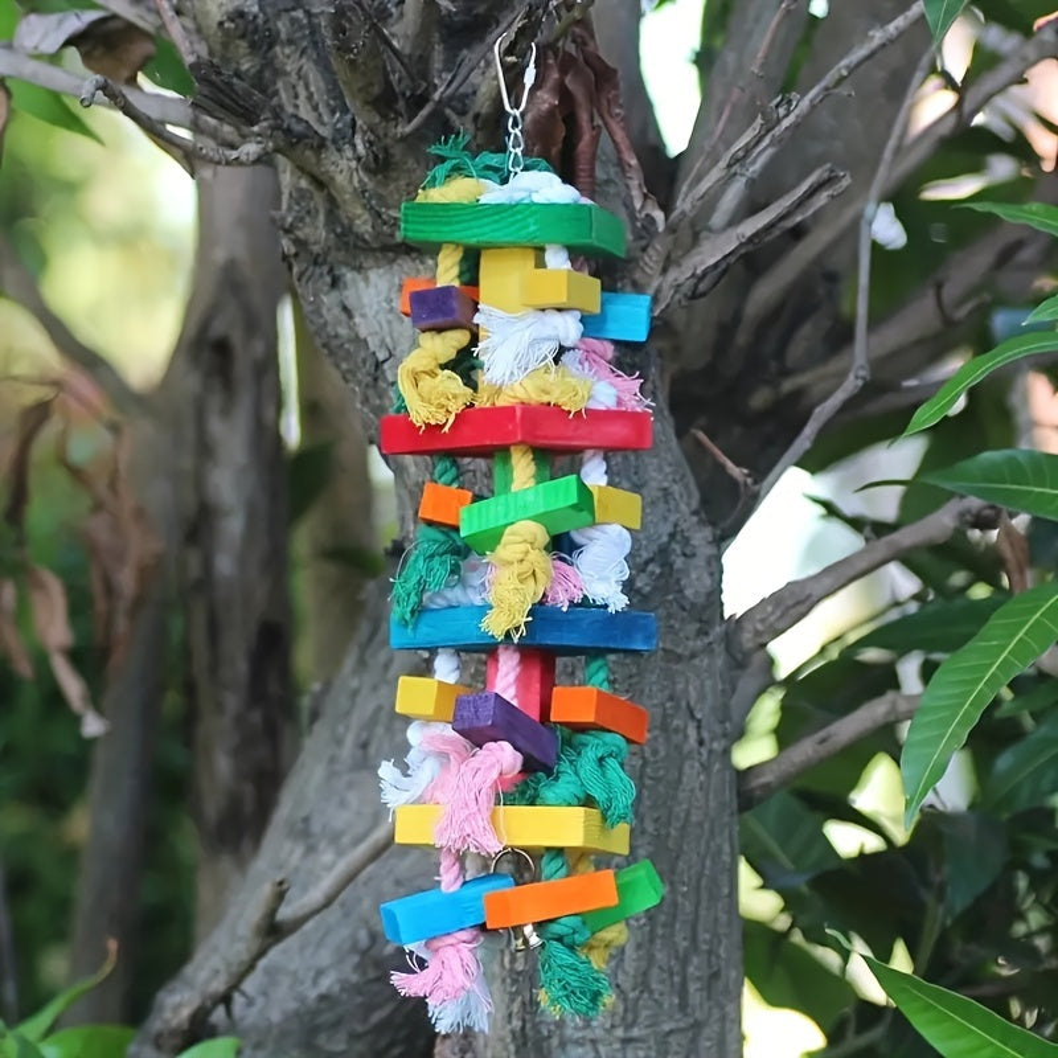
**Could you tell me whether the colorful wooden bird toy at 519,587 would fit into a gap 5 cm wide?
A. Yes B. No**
B

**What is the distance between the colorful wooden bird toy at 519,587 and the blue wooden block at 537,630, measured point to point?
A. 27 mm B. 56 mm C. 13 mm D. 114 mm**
A

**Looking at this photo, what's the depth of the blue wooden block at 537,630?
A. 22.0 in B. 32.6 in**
B

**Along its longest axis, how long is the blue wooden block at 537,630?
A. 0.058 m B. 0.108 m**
B

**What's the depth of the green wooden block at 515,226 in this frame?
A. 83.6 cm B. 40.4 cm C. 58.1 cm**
A

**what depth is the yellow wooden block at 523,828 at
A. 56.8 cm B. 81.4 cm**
B

